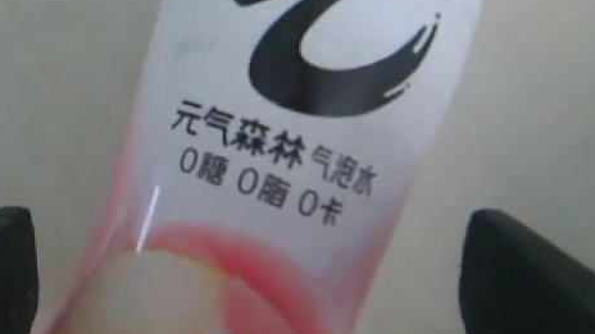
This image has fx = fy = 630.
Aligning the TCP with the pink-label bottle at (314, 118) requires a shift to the right.
